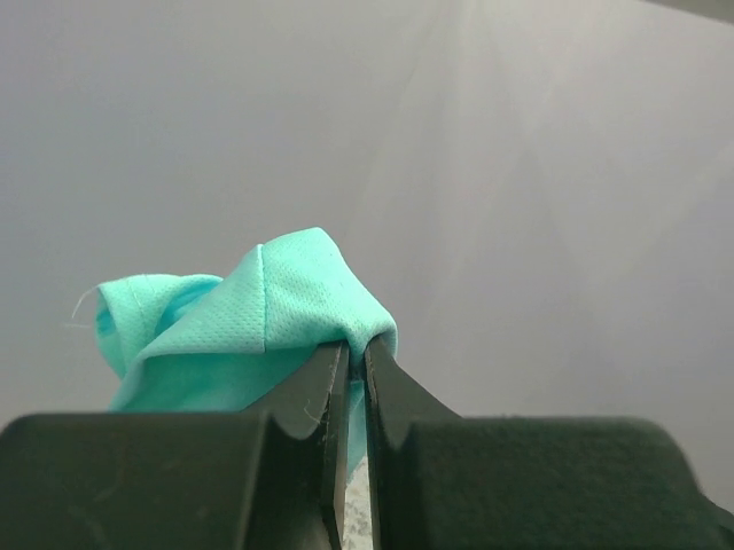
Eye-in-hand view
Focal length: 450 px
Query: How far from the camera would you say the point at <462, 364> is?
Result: 870 millimeters.
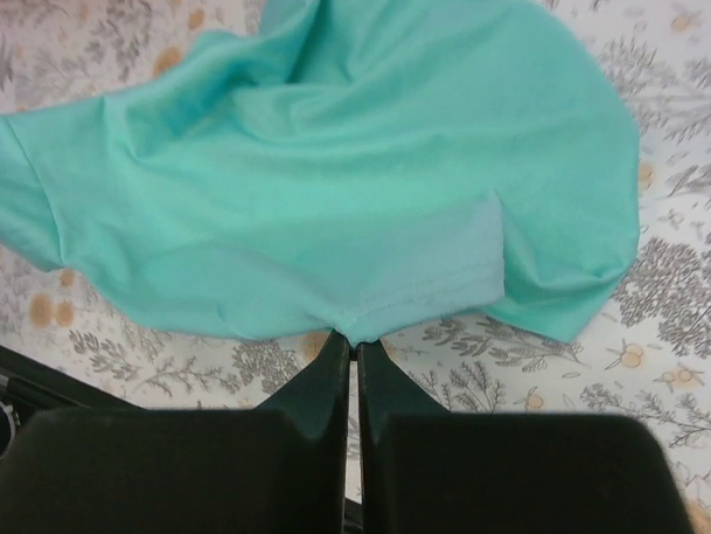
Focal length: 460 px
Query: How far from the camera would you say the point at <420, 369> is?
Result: 339 millimeters.
